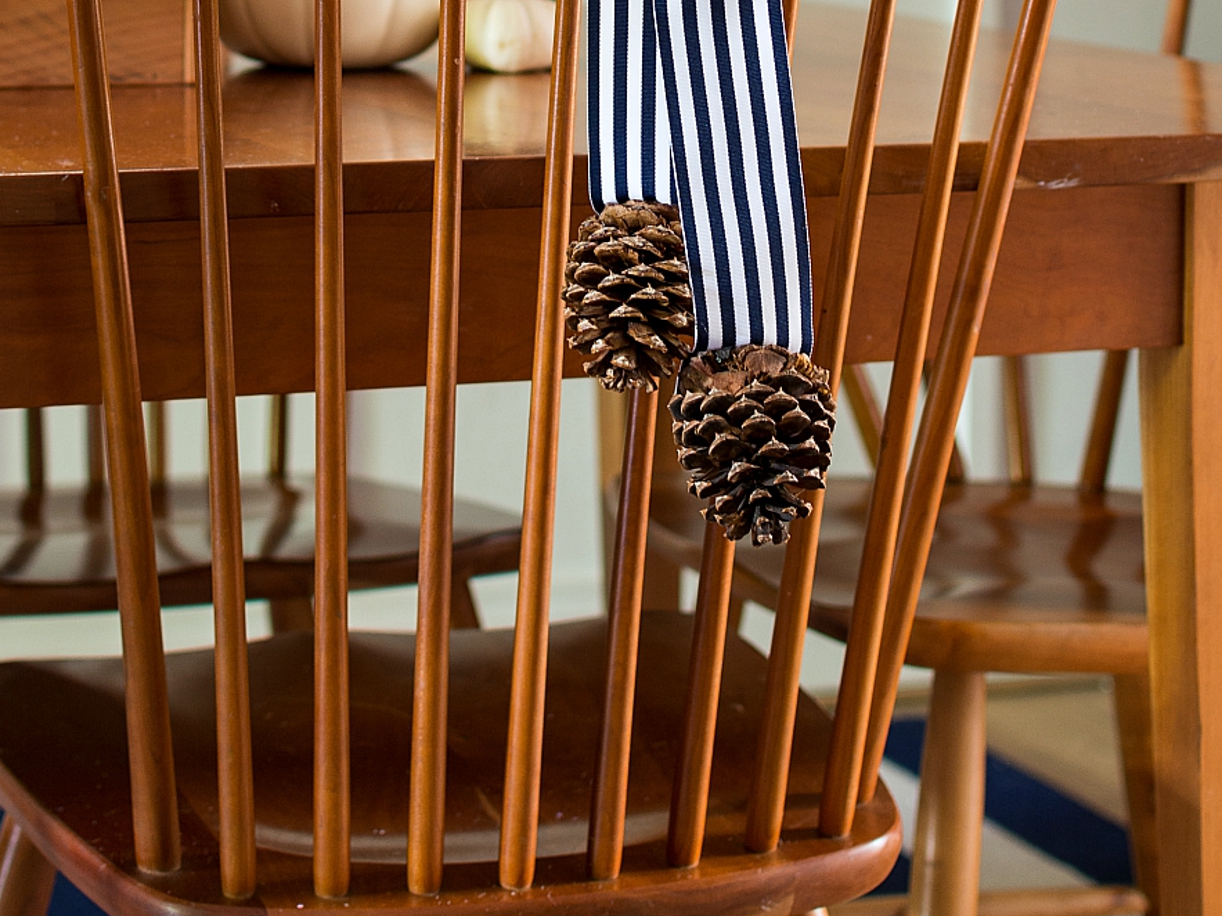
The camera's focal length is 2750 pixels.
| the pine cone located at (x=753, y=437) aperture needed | 6 cm. |
